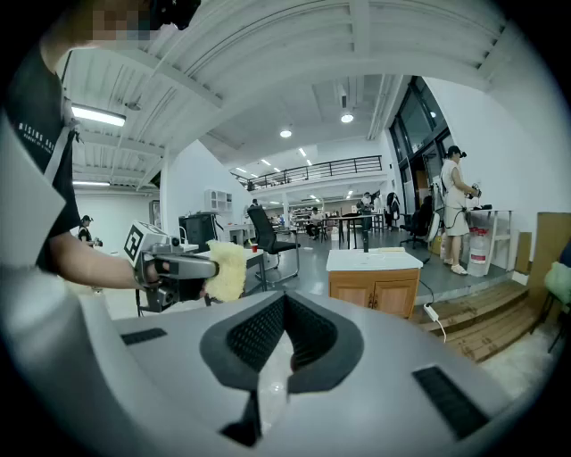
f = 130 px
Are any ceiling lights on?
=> Yes, several ceiling lights are on.
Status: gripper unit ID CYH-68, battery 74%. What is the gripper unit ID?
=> The gripper unit ID is CYH-68.
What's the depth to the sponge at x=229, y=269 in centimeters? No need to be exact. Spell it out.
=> Eighteen centimetres
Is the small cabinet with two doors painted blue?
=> No, the cabinet is brown wood with a pale top.
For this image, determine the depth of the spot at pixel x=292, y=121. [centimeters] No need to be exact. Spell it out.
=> Five hundred sixty-three centimetres
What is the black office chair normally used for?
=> It is normally used for sitting on, such as at a desk.
